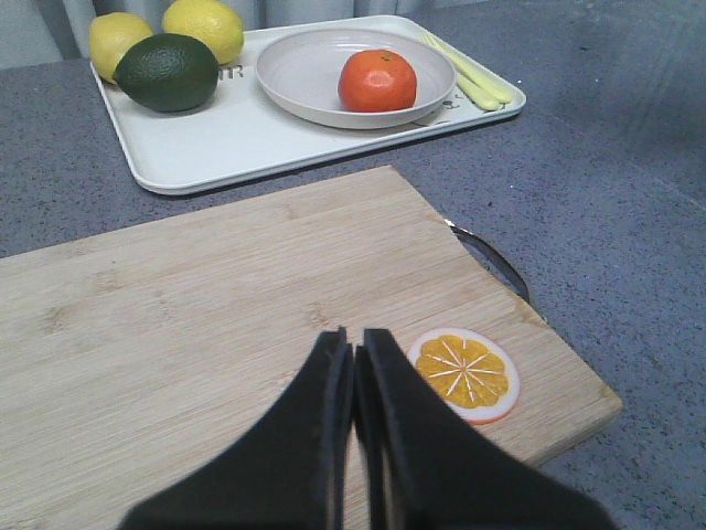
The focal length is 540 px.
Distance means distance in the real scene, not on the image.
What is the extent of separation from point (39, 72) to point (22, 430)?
42.6 centimetres

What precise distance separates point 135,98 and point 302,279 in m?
0.254

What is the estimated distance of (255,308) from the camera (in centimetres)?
31.4

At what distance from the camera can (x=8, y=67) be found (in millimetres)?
552

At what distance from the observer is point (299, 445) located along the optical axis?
0.241ft

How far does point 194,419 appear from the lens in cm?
26.0

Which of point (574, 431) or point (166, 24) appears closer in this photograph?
point (574, 431)

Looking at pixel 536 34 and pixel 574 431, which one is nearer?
pixel 574 431

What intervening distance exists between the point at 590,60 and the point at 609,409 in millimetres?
507

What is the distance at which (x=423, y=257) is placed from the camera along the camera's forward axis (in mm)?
352

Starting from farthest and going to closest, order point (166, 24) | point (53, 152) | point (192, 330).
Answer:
point (166, 24) > point (53, 152) > point (192, 330)

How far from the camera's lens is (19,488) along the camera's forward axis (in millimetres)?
231

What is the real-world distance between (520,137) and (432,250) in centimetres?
20.8

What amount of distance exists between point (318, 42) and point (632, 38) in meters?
0.424

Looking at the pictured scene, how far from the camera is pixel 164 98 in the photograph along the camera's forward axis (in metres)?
0.467

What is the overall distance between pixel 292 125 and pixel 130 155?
0.142 metres

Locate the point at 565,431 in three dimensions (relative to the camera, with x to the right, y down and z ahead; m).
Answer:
(0.103, 0.093, 0.266)

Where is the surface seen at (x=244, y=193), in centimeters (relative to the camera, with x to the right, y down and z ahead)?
(-8.5, -3.6, 42.0)

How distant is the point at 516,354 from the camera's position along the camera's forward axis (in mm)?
298

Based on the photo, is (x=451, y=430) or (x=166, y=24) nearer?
(x=451, y=430)

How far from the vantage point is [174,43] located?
0.461m

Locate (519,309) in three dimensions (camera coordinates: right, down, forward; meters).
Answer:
(0.098, 0.041, 0.322)

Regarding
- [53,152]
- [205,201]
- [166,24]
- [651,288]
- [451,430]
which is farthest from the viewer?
[166,24]
